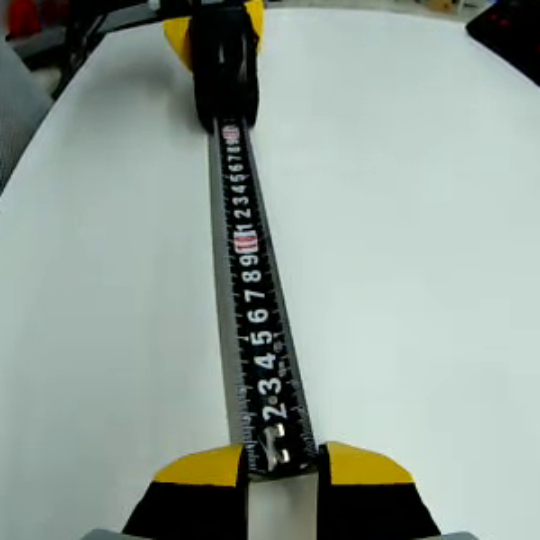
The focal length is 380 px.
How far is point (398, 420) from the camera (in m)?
0.14
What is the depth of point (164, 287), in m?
0.17
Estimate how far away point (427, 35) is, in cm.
45.0
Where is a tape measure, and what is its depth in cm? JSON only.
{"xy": [261, 366], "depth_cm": 13.7}
